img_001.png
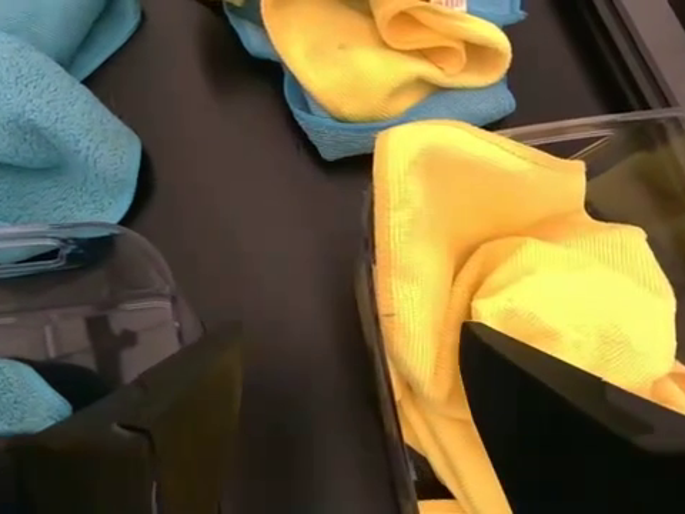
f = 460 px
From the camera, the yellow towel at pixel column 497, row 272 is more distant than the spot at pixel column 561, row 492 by thirteen centimetres.
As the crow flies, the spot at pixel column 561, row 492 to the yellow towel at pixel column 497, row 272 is fourteen centimetres.
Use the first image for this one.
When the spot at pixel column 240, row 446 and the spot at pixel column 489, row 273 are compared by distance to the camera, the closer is the spot at pixel column 489, row 273.
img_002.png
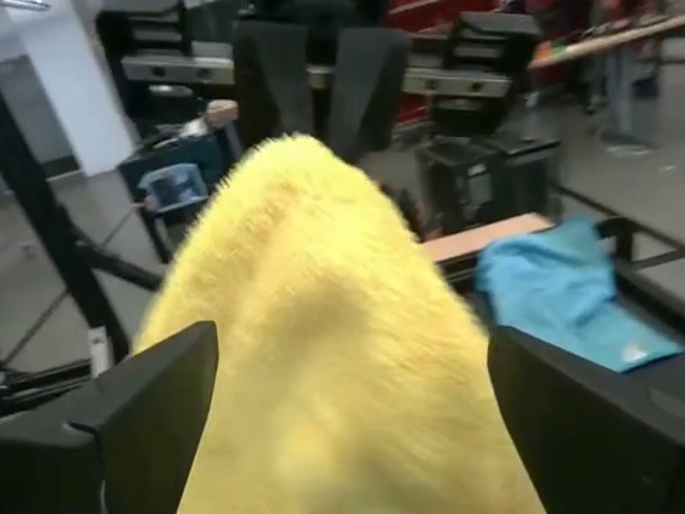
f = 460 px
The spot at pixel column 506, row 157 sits two hundred sixteen centimetres from the camera.
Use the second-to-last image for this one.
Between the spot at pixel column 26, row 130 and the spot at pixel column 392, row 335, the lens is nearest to the spot at pixel column 392, row 335.
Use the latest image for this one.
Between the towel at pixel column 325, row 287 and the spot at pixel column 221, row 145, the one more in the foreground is the towel at pixel column 325, row 287.
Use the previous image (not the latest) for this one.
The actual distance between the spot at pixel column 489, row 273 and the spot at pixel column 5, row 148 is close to twenty-six centimetres.
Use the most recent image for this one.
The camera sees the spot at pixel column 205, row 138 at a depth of two hundred fifty-two centimetres.
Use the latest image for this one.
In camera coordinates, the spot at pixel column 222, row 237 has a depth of thirteen centimetres.
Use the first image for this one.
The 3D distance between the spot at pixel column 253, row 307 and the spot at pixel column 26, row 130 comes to sixteen centimetres.
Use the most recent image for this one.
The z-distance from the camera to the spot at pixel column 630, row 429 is seven centimetres.
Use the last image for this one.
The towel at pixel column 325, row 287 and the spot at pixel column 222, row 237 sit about three centimetres from each other.
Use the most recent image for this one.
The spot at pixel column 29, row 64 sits three hundred ninety-four centimetres from the camera.
